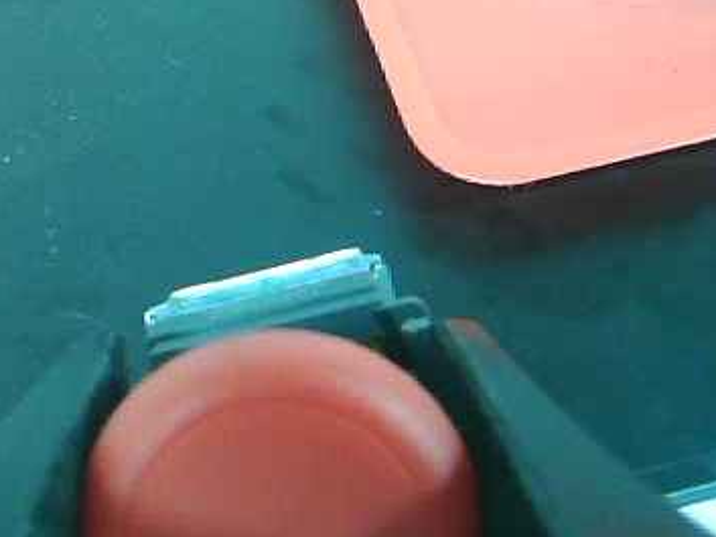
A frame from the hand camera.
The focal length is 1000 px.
Prompt: What's the range from the camera to the spot at pixel 96,280? Roughly is fine.
Response: 399 mm

Prompt: Give me the depth of the spot at pixel 696,112. Roughly is fine.
Response: 401 mm

Prompt: I need to know which is nearer the camera, the spot at pixel 493,258 or the spot at pixel 307,485.
Response: the spot at pixel 307,485

Prompt: Find the difference in distance from the camera, the spot at pixel 67,148 versus the spot at pixel 230,371. Roughly is fine.
Response: 327 mm

Prompt: In the actual world, the spot at pixel 230,371 is how far from the spot at pixel 696,112? Roughly is fine.
Response: 341 mm

Prompt: Depth to the spot at pixel 69,183, please. Roughly is fine.
Response: 419 mm

